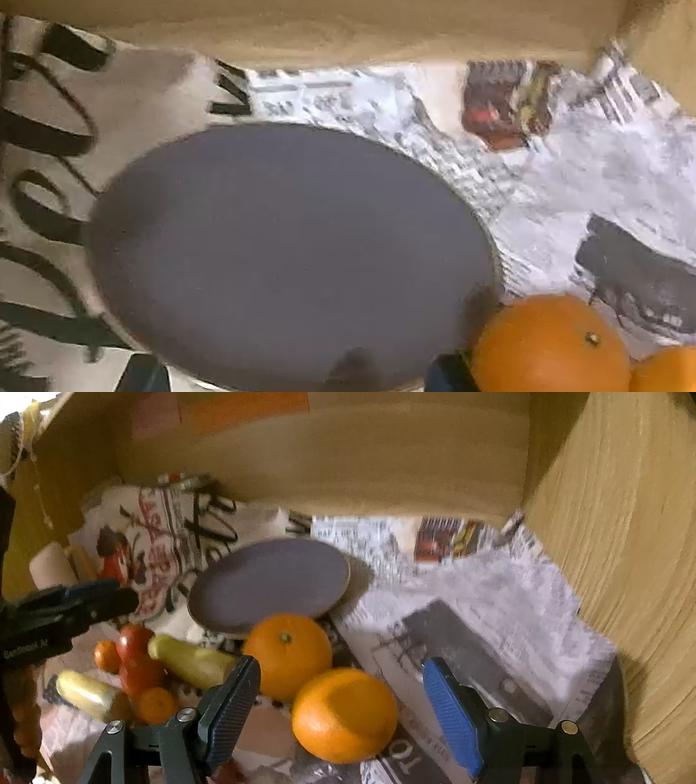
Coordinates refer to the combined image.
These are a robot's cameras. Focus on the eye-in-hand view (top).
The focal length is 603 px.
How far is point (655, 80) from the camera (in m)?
0.428
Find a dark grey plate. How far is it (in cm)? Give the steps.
Location: (288, 268)
Edges: (83, 237), (504, 292)
Size in the image = √((504 − 83)² + (292 − 237)²) = 425 px
True size ≈ 19.3 cm
Depth = focal length × true size / size in the image = 603 × 19.3 / 425 = 27.4 cm
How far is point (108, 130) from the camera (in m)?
0.321
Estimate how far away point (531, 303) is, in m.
0.215
